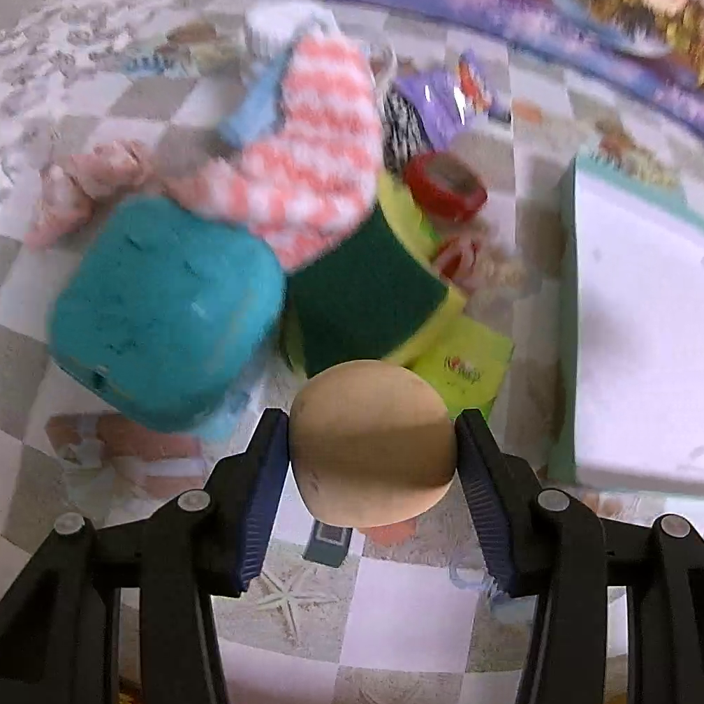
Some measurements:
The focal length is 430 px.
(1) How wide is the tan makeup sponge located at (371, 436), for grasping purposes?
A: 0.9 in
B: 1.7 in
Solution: B: 1.7 in
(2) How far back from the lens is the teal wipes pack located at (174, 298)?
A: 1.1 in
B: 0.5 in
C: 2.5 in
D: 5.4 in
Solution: D: 5.4 in
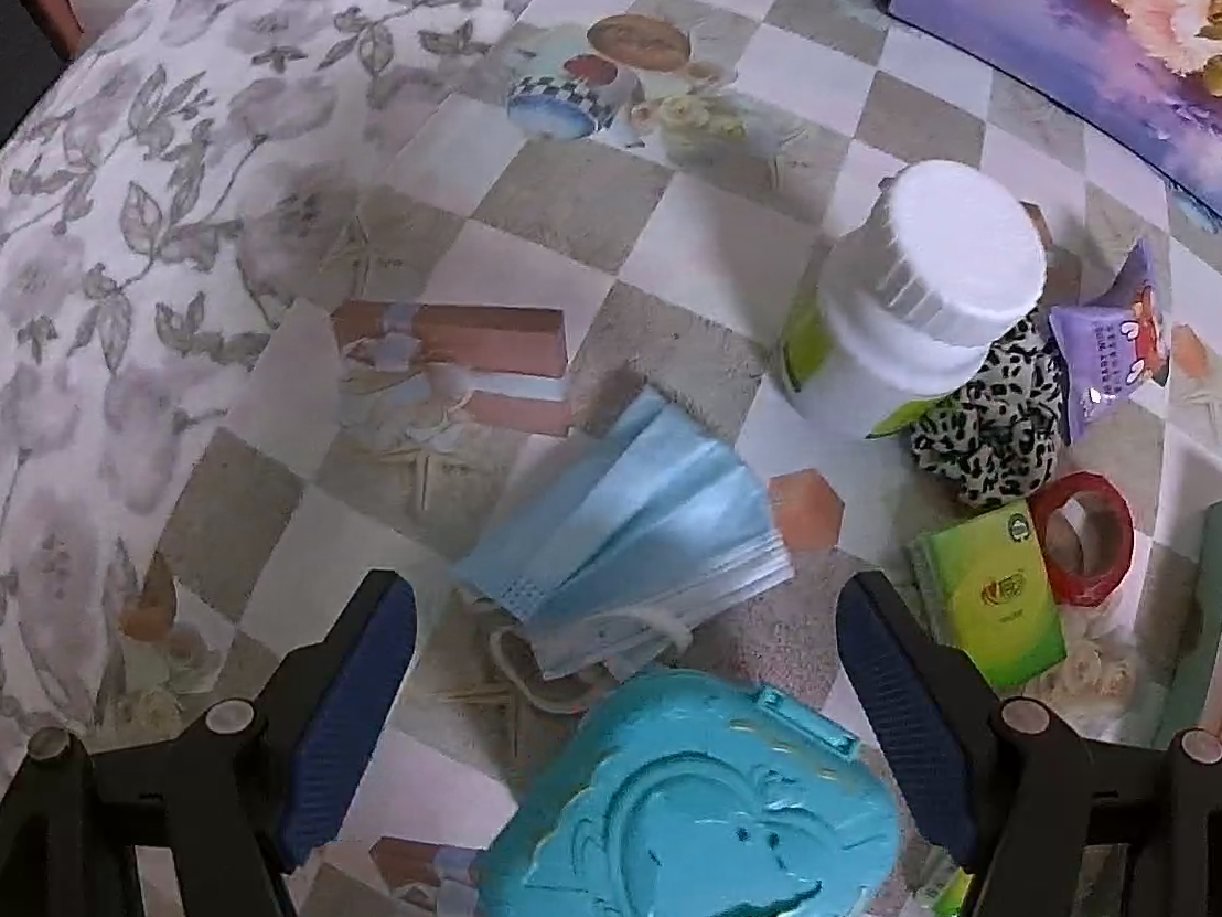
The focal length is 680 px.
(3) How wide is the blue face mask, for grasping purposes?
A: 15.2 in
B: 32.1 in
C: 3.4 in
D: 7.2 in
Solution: C: 3.4 in
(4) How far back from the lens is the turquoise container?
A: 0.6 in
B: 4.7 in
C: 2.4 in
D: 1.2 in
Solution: B: 4.7 in
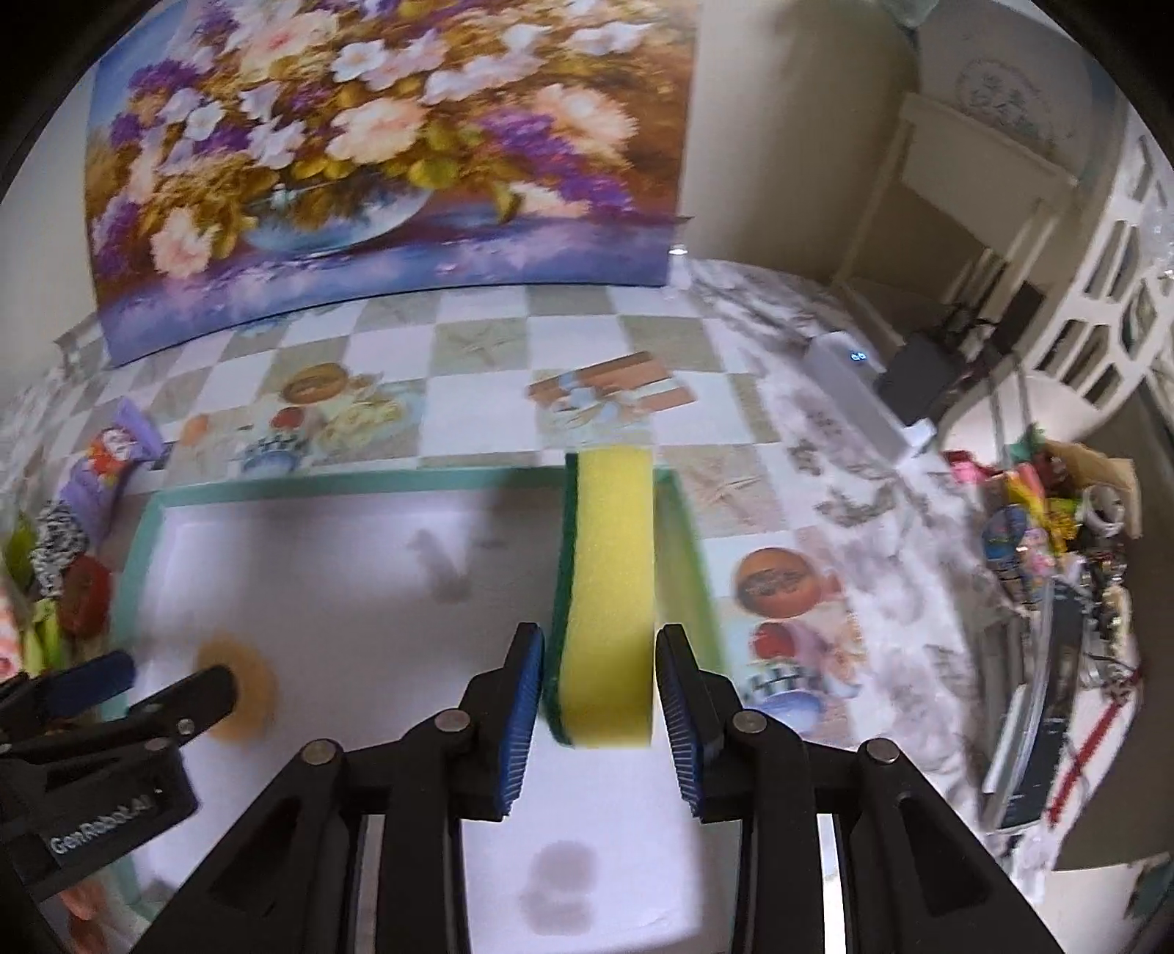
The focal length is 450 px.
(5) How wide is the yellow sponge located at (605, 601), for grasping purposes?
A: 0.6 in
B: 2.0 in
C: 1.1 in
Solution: C: 1.1 in
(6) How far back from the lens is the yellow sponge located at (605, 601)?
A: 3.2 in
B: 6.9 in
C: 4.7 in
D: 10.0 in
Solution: C: 4.7 in
